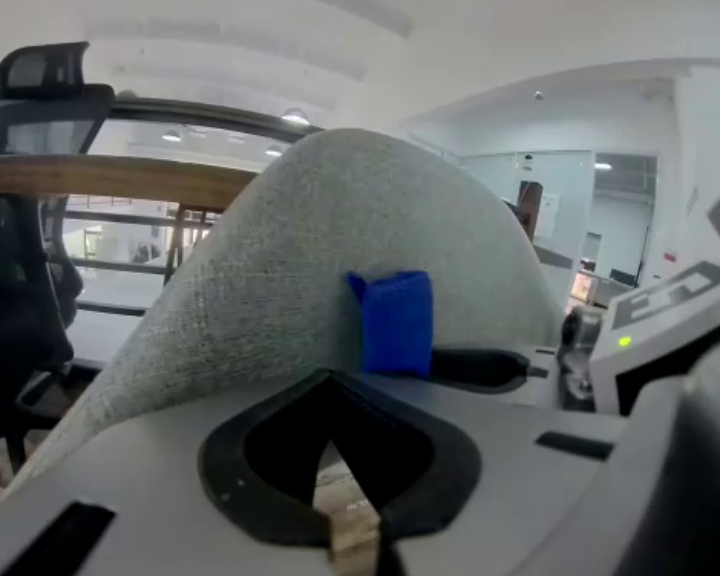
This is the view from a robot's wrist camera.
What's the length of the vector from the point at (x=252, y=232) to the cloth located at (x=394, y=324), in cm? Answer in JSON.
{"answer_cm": 9.6}
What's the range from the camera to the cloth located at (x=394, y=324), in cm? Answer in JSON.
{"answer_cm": 14.2}
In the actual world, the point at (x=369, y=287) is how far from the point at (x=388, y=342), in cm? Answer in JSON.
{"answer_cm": 3.8}
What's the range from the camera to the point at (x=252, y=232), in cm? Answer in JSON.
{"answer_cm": 9.5}
